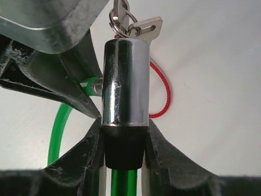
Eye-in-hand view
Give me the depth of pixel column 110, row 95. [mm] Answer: Around 115 millimetres
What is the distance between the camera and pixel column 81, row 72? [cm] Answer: Around 16.2 centimetres
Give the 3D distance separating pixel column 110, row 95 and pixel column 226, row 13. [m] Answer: Around 0.322 metres
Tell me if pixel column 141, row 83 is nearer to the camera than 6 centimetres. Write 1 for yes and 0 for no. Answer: 0
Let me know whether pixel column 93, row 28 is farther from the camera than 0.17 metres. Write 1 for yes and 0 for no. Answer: 1
